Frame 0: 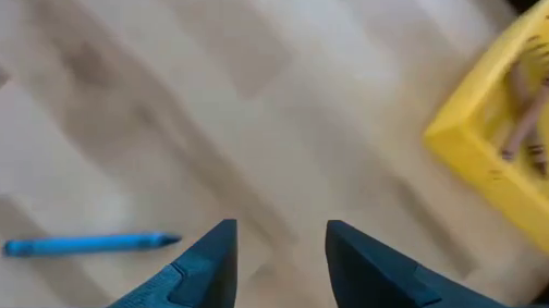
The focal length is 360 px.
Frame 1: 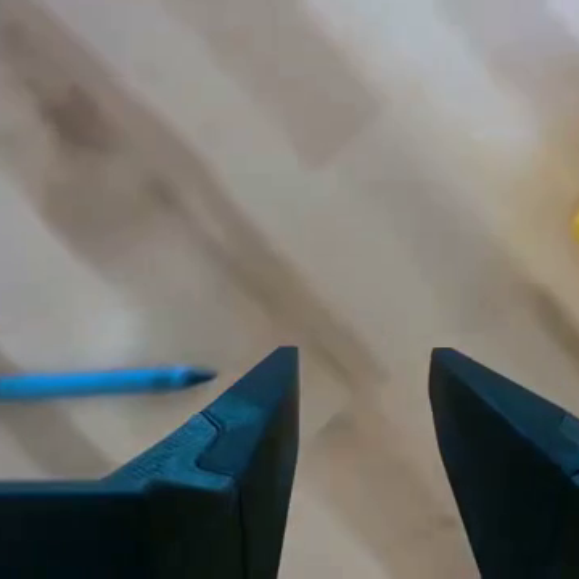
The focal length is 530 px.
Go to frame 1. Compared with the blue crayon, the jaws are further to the right in the image.
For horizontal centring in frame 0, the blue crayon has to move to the right.
